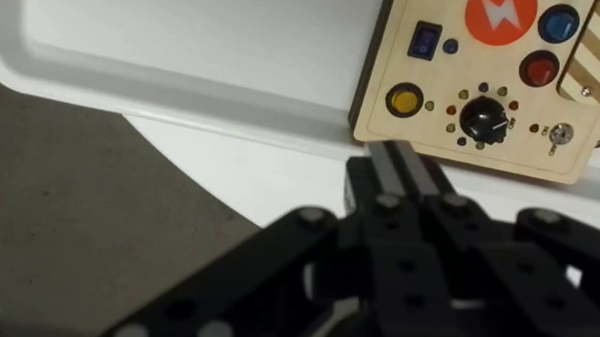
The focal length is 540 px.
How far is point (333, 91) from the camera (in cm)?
35.7
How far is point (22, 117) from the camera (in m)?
1.120
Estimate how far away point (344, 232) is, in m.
0.125
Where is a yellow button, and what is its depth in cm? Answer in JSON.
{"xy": [406, 101], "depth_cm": 33.1}
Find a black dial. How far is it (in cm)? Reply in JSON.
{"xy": [484, 120], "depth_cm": 32.9}
